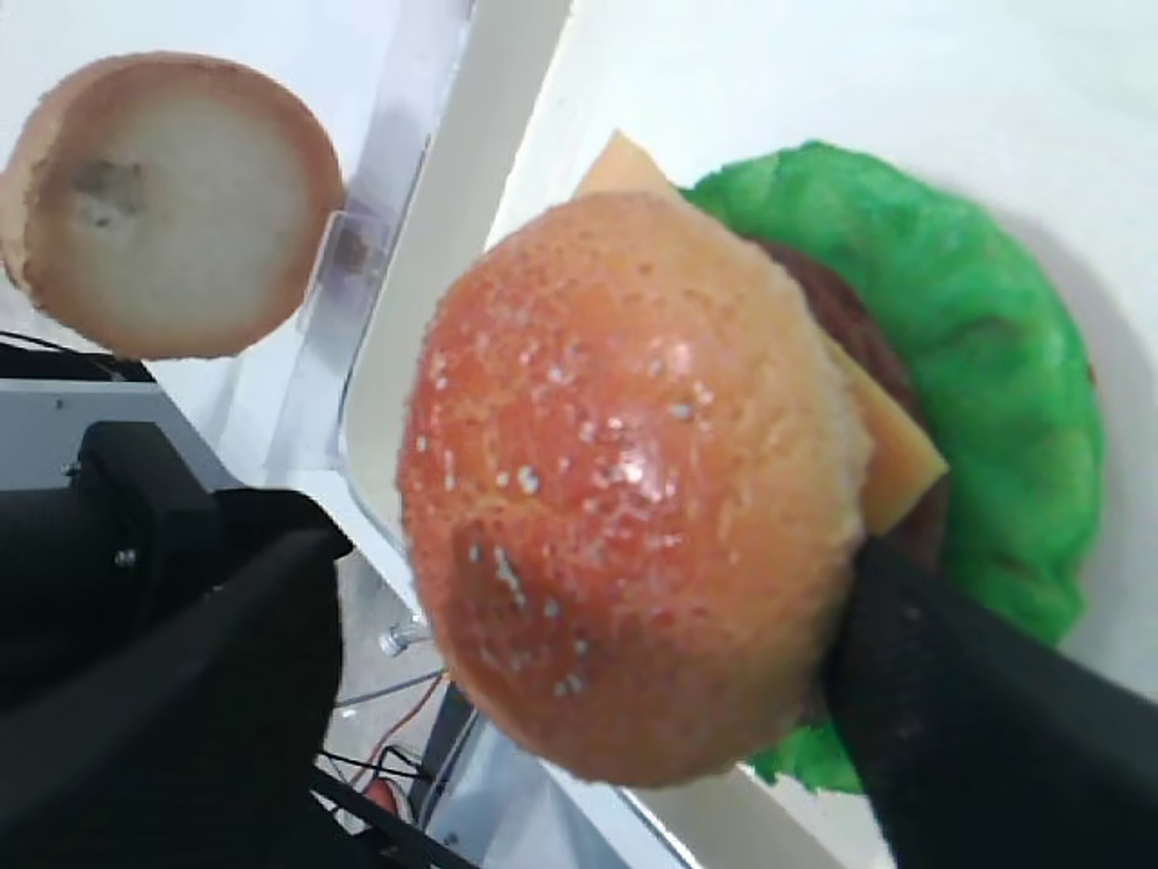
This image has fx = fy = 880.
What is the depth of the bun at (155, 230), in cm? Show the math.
True span ~ 8.9 cm
Endpoints: (107, 349), (225, 63)
Span in pixels = sqrt((225 - 107)**2 + (349 - 63)**2) = 309 px
Distance = focal length * true span / span in pixels = 880 * 8.9 / 309 = 25.3 cm
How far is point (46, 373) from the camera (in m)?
0.924
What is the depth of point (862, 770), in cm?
10.9
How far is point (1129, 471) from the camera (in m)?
0.154
